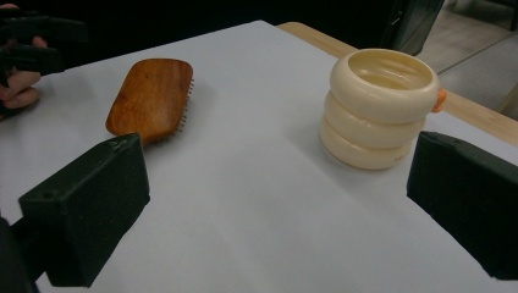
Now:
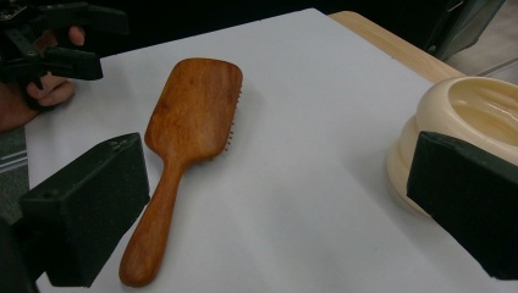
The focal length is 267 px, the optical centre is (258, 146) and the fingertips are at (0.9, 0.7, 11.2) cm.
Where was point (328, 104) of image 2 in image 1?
[271, 92]
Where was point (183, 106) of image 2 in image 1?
[140, 95]
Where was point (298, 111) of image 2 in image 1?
[245, 99]
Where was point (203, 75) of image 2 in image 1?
[157, 70]
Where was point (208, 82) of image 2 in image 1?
[161, 75]
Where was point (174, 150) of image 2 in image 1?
[131, 130]
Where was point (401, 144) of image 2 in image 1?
[326, 114]
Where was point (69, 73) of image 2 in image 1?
[33, 66]
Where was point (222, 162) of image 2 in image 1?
[178, 143]
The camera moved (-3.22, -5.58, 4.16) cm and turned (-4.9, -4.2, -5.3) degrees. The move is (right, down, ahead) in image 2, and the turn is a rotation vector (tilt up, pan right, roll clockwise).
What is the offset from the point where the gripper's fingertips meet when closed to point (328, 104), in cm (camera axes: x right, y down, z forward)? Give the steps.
Match in image 1: (271, 92)
Lens distortion: small
Without the rotation = (271, 92) rotated by (4.9, 4.2, 5.3) degrees = (297, 70)
Parallax in y = 70 - 104 = -34 px
Pixels from centre = 70 - 146 = -76 px
Depth = (focal length · move down - pixels from centre · move ahead) / parallax = (267 · (-5.58) - (-76) · 4.16) / (-34) = (-1489.86 - (-316.16)) / (-34) = -1173.7 / (-34) = 34.5 cm
Right of the camera = (x - centre x) · depth / focal length = (328 - 258) · 34.5 / 267 = 9.0 cm
Down from the camera = (y - centre y) · depth / focal length = (104 - 146) · 34.5 / 267 = -5.4 cm
From the fingertips = (right, down, depth) - fingertips = (9.0, -5.4, 34.5) - (0.9, 0.7, 11.2) = (8.1, -6.1, 23.3) cm
Between the fingers? no
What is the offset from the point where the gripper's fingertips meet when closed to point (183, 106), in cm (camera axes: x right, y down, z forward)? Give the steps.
Match in image 1: (140, 95)
Lens distortion: small
Without the rotation = (140, 95) rotated by (4.9, 4.2, 5.3) degrees = (167, 63)
Parallax in y = 63 - 106 = -43 px
Pixels from centre = 63 - 146 = -83 px
Depth = (focal length · move down - pixels from centre · move ahead) / parallax = (267 · (-5.58) - (-83) · 4.16) / (-43) = (-1489.86 - (-345.28)) / (-43) = -1144.58 / (-43) = 26.6 cm
Right of the camera = (x - centre x) · depth / focal length = (183 - 258) · 26.6 / 267 = -7.5 cm
Down from the camera = (y - centre y) · depth / focal length = (106 - 146) · 26.6 / 267 = -4.0 cm
From the fingertips = (right, down, depth) - fingertips = (-7.5, -4.0, 26.6) - (0.9, 0.7, 11.2) = (-8.4, -4.7, 15.4) cm
Between the fingers? no
